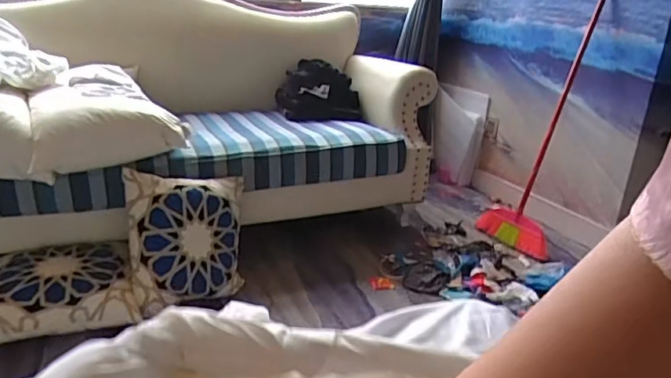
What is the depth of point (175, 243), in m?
1.468
